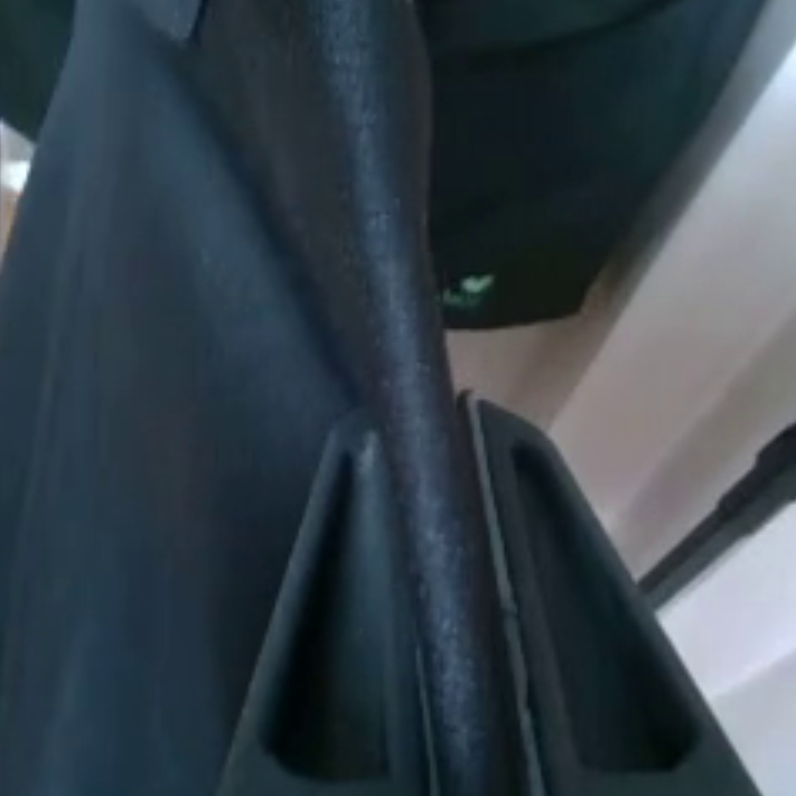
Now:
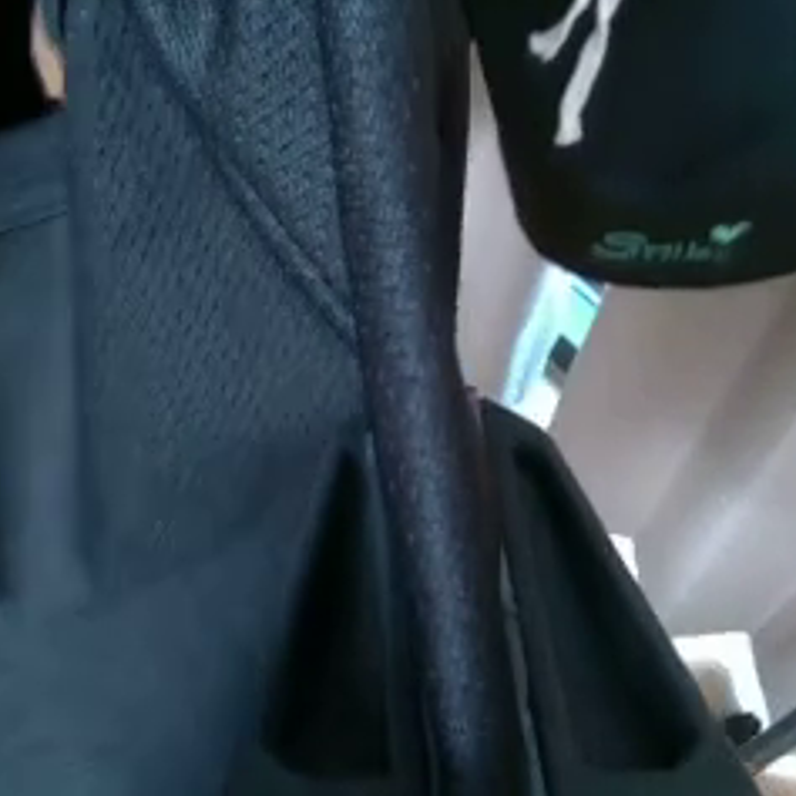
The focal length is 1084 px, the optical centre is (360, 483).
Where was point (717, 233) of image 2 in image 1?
[467, 283]
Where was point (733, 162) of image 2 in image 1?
[481, 228]
